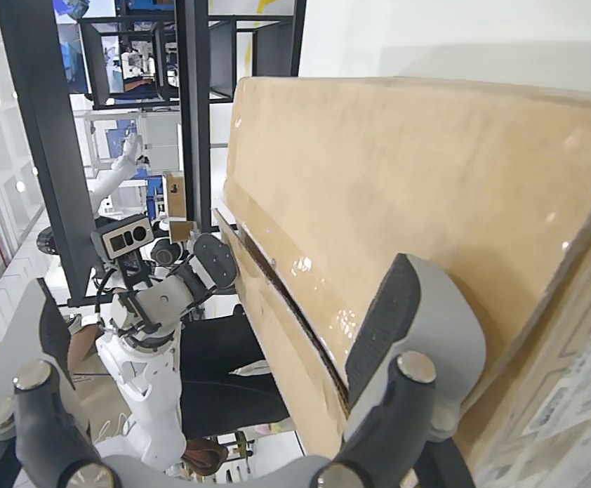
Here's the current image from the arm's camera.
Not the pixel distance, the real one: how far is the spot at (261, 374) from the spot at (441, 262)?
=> roughly 93.9 cm
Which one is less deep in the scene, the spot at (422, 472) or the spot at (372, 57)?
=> the spot at (422, 472)
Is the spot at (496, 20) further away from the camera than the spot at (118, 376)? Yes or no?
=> no
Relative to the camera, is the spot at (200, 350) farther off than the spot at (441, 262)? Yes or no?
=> yes
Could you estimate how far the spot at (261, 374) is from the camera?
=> roughly 95.6 cm
